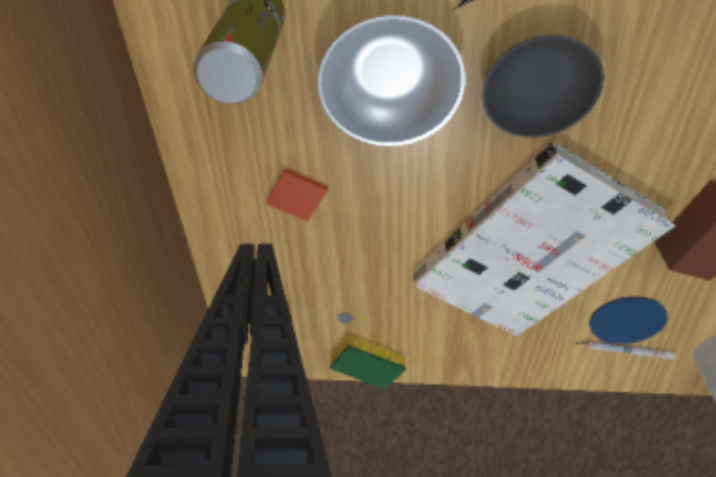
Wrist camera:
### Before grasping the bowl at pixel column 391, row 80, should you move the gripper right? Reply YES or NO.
YES

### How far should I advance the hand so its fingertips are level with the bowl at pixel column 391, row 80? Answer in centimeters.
Roughly 37.1 cm

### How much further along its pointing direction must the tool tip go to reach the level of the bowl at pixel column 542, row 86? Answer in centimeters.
Roughly 35.3 cm

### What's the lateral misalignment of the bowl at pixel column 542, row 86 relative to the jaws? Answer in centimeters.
Right: 25.1 cm

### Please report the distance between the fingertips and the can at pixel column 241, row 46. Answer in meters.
Roughly 0.251 m

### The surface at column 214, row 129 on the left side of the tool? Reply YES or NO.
YES

